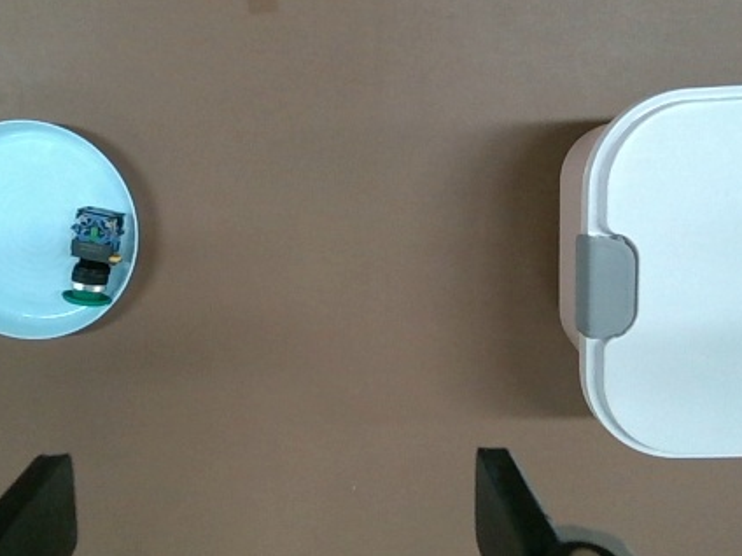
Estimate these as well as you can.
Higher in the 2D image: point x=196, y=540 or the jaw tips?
the jaw tips
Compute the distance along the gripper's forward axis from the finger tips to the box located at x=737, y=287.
254 millimeters
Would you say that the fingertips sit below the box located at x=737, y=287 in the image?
yes
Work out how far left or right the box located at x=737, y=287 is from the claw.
268 millimeters to the right
